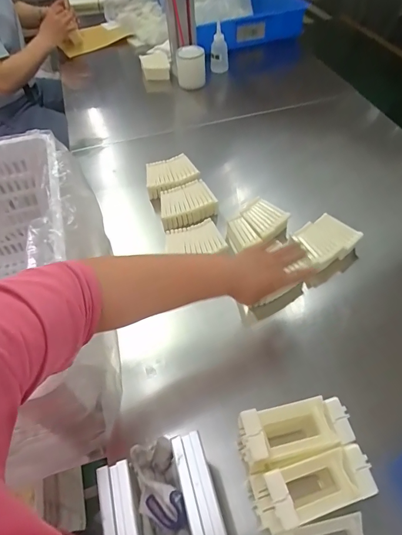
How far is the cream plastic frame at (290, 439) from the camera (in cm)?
41.9
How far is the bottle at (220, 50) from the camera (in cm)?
109.4
